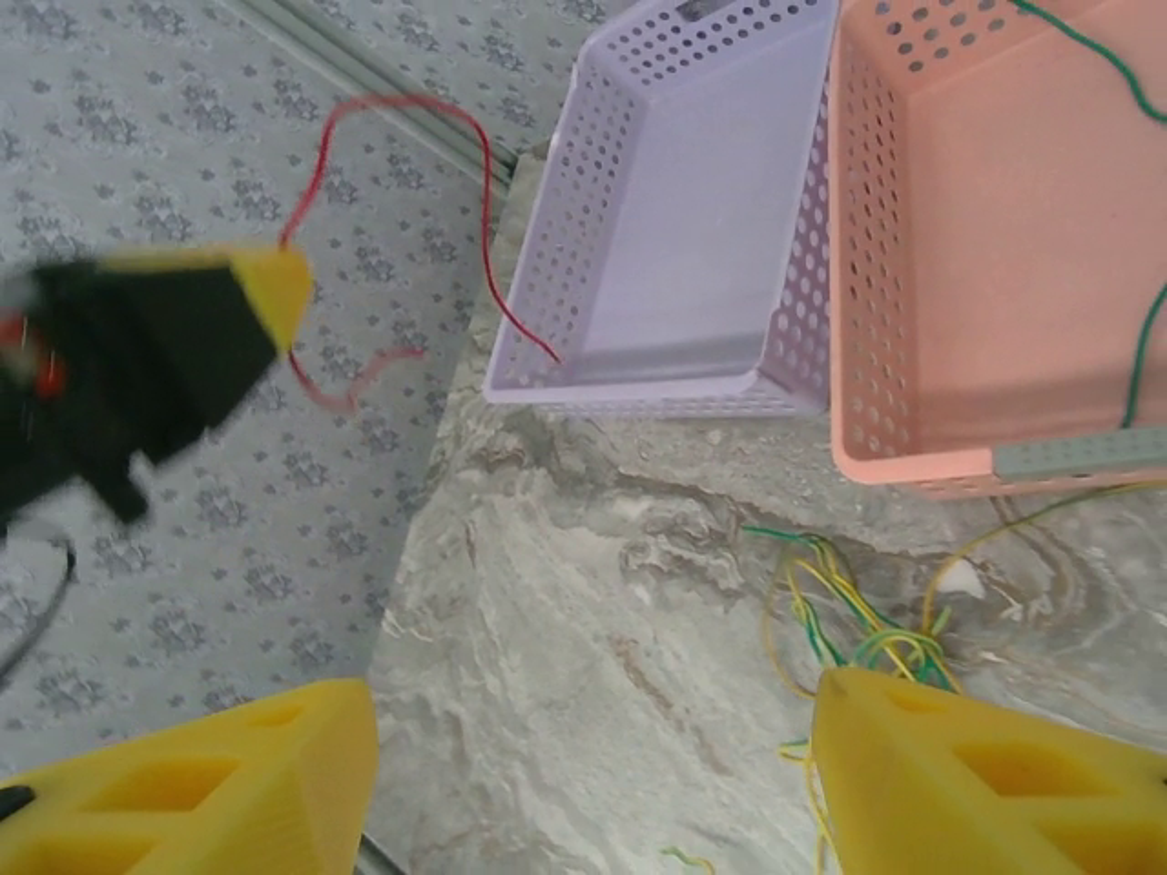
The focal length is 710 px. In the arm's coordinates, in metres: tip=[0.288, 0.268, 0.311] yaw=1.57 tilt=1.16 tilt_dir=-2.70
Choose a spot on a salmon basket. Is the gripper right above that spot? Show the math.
Salmon basket: pixel (998, 163)
Going straight down, the gripper lands at: (1133, 794)
Gap right in the picture ≈ 0.049 m (as if seen from straight overhead; perspective puts the point's pixel left of the landing spot)
Gap up in the picture ≈ 0.309 m
Picture right, in the arm's axes = (cos(yaw), sin(yaw)) = (cos(1.57), sin(1.57)) = (0.001, 1.000)
Picture up, in the arm's axes = (-sin(yaw), cos(yaw)) = (-1.000, 0.001)
Move = gap right × picture right + gap up × picture up = 0.049 × (0.001, 1.000) + 0.309 × (-1.000, 0.001) = (-0.309, 0.049) m
Target = tip + move = (0.288, 0.268) + (-0.309, 0.049) = (-0.021, 0.317) m
Distance to move = √((-0.309)² + 0.049²) = 0.313 m
Lined up (within 0.02 m)? 0.313 ≥ 0.02, so no
